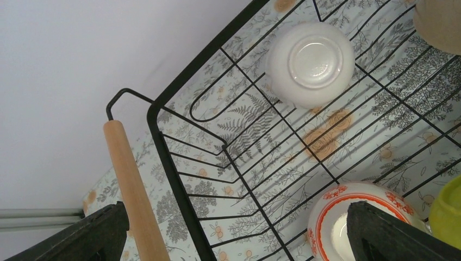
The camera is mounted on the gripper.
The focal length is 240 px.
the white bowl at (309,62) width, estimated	10.1cm.
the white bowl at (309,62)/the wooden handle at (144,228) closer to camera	The wooden handle.
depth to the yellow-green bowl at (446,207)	17.9cm.
